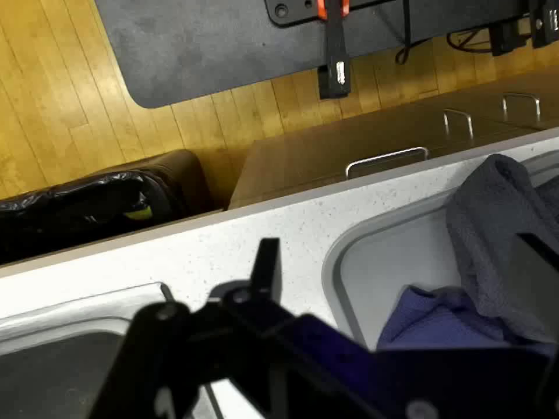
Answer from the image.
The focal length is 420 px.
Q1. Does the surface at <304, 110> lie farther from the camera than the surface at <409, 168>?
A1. yes

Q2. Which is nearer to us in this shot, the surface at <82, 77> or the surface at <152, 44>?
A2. the surface at <152, 44>

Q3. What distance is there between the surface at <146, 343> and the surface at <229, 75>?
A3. 351 mm

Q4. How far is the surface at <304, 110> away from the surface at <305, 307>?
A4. 883 mm

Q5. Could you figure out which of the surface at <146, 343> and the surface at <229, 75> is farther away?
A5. the surface at <229, 75>

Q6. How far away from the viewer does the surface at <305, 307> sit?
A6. 441 mm

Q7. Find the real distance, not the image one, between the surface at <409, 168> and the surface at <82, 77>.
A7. 1088 mm

